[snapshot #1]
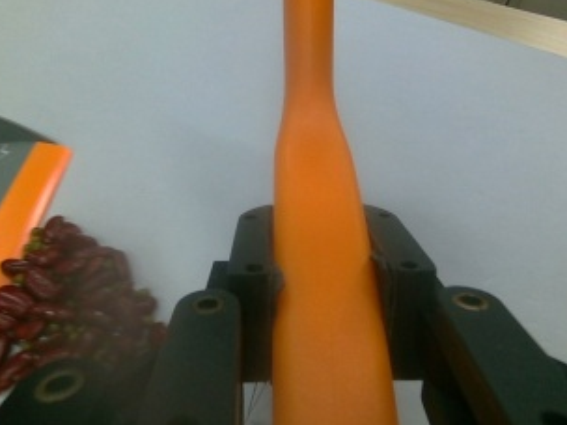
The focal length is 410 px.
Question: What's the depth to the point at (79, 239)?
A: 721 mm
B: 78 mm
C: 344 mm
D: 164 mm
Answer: D

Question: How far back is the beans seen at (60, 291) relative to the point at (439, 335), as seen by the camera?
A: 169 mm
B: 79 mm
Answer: B

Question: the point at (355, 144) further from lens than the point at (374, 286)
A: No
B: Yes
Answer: B

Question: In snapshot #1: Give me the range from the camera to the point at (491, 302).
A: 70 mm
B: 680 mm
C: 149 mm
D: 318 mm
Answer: A

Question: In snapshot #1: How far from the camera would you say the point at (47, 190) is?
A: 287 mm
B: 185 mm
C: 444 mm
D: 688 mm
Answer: B

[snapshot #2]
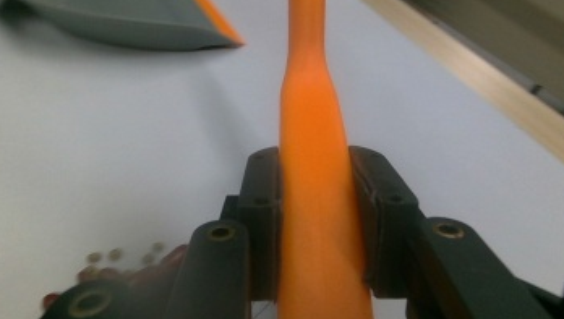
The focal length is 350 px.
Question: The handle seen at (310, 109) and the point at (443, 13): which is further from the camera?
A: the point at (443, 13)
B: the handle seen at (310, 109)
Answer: A

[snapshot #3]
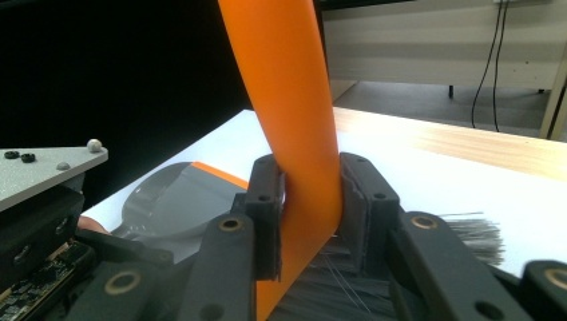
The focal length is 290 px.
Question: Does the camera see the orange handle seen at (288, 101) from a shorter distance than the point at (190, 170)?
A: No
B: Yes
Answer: B

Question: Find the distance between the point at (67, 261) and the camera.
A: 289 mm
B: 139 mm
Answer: B

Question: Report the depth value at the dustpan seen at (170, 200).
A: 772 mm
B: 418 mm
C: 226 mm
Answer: B

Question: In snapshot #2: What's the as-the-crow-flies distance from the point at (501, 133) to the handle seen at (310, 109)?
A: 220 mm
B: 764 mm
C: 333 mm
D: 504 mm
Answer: A

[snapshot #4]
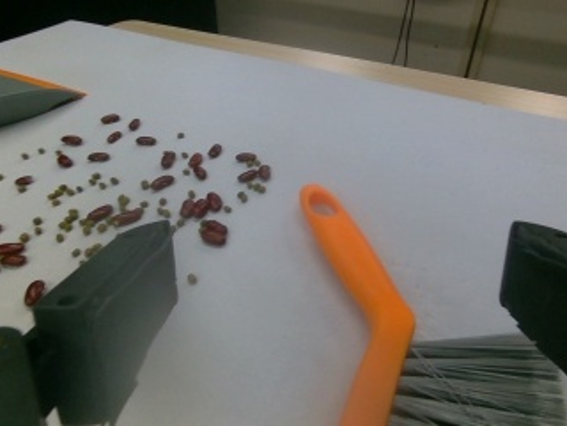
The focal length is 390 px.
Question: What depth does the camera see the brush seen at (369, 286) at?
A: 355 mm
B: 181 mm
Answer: B

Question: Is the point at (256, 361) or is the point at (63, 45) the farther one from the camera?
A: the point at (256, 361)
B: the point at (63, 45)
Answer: B

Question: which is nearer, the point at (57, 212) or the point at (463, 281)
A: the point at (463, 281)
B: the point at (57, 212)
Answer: A

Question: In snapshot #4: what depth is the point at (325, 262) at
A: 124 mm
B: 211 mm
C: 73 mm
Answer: B

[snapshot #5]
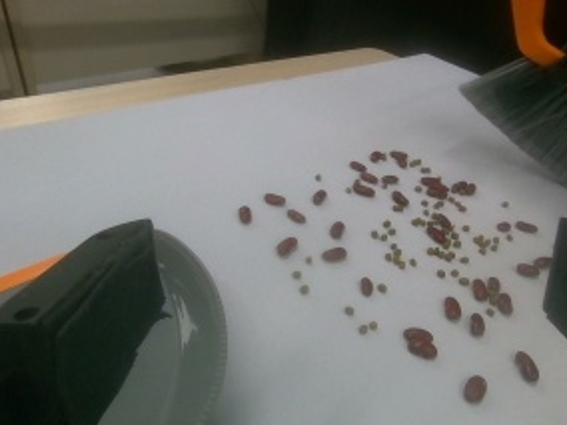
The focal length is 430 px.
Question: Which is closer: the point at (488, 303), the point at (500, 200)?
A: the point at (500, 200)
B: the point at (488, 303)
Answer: B

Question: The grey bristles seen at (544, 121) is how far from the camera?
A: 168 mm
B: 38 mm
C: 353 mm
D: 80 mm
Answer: C

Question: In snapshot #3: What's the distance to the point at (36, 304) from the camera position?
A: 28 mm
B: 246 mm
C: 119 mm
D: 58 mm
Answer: C

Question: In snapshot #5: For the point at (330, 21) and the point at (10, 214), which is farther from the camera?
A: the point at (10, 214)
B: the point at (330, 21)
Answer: B

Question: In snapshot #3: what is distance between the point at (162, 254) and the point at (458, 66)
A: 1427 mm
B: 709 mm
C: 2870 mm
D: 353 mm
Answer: A

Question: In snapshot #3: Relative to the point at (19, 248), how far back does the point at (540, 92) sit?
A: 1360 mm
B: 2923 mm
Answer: A

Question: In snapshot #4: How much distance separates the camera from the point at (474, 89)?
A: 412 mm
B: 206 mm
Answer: A

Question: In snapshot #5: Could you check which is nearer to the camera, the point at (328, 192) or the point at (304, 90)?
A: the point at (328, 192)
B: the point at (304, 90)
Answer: A

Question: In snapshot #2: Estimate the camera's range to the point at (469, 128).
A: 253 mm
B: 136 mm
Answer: A

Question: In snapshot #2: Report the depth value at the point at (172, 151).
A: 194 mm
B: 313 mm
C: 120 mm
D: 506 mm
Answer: A

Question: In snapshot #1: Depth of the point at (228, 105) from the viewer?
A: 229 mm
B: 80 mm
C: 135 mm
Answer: A

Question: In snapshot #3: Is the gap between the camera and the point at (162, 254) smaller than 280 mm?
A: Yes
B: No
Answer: A

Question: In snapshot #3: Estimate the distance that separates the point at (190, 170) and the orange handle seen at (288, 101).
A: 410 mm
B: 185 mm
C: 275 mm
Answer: A

